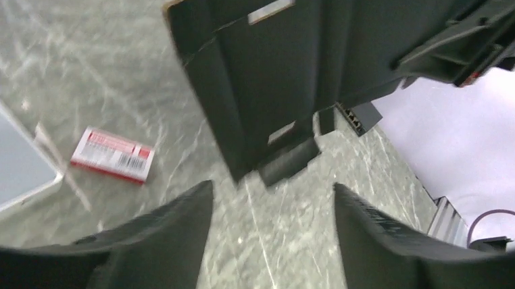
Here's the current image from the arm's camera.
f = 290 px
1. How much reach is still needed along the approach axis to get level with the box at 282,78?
8.9 centimetres.
